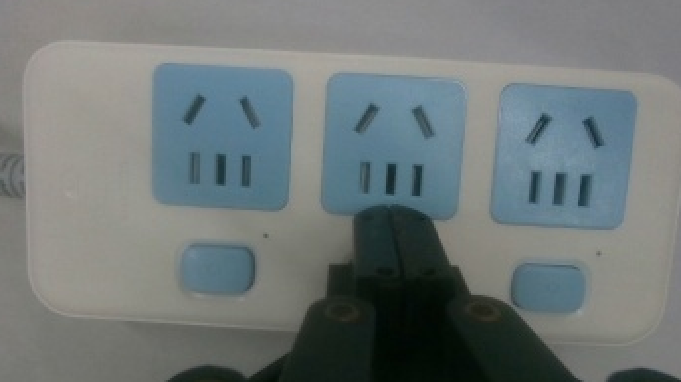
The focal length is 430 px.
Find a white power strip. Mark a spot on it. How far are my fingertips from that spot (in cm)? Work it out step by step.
Where the fingertips would meet: pixel (383, 236), depth ≈ 11.2 cm
White power strip: pixel (145, 256), depth ≈ 10.8 cm
Forward = object depth − fingertip depth = 10.8 − 11.2 = -0.4 cm
Right of the fingertips ≈ -6.0 cm
Down from the fingertips ≈ 0.5 cm
Total distance = √(forward² + right² + down²) = √((-0.4)² + (-6.0)² + 0.5²) = 6.0 cm
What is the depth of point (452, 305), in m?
0.073
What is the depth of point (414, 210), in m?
0.106
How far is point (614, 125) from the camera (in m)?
0.104
